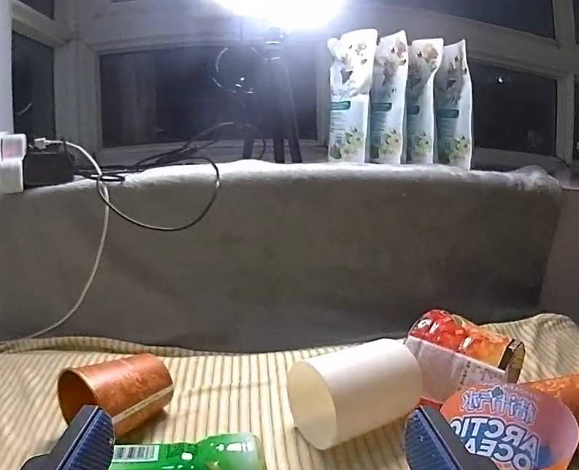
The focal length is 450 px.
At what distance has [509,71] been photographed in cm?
131.8

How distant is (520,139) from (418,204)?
109.7 centimetres

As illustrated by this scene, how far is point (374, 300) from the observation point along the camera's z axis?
558 mm

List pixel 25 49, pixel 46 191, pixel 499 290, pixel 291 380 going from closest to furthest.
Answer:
pixel 291 380 < pixel 46 191 < pixel 499 290 < pixel 25 49

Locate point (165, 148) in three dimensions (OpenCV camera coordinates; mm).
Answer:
(-357, -258, 1265)

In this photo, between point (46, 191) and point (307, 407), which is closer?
point (307, 407)

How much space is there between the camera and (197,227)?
50.6cm

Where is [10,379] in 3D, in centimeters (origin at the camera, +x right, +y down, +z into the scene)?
(-29.5, 14.7, 39.1)

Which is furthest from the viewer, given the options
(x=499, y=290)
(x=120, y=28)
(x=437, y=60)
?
(x=120, y=28)

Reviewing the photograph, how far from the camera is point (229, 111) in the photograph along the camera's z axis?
1271 mm

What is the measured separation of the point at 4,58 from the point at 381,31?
1004mm

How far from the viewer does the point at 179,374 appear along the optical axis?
16.85 inches

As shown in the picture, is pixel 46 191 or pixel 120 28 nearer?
pixel 46 191

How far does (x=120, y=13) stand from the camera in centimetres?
110.3

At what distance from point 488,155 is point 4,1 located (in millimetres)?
1393

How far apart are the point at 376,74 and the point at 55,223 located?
539mm

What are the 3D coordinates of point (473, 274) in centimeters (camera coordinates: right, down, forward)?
(25.0, 4.9, 57.3)

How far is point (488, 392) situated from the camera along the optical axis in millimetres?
187

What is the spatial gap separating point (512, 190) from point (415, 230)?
15.4 cm

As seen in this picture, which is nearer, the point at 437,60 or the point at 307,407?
the point at 307,407

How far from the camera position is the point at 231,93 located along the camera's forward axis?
4.112ft

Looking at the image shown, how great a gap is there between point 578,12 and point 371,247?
4.905ft

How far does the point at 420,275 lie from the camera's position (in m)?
0.561
